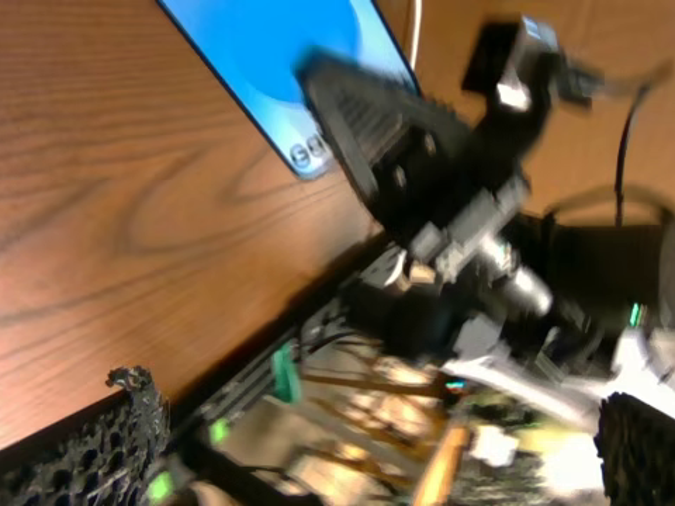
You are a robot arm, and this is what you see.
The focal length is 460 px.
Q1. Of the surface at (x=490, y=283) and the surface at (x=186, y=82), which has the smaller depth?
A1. Comparing how far the surface at (x=490, y=283) and the surface at (x=186, y=82) are from the camera, the nearer is the surface at (x=490, y=283).

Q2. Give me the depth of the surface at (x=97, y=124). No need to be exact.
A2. As far as I can tell, the surface at (x=97, y=124) is 0.27 m from the camera.

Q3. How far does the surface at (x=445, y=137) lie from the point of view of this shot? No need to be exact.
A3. The surface at (x=445, y=137) lies at roughly 0.21 m from the camera.

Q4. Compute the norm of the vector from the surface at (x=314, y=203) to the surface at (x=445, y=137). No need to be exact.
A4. The vector from the surface at (x=314, y=203) to the surface at (x=445, y=137) has a length of 0.29 m.

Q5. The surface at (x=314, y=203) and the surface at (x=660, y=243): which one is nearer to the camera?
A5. Comparing how far the surface at (x=314, y=203) and the surface at (x=660, y=243) are from the camera, the nearer is the surface at (x=660, y=243).

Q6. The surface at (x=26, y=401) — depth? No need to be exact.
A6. The surface at (x=26, y=401) sits 0.29 m from the camera.

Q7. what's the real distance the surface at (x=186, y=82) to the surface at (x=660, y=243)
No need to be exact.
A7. As the crow flies, the surface at (x=186, y=82) to the surface at (x=660, y=243) is 0.30 m.

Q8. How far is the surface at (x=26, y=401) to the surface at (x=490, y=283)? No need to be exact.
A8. The segment joining the surface at (x=26, y=401) and the surface at (x=490, y=283) has a length of 0.28 m.

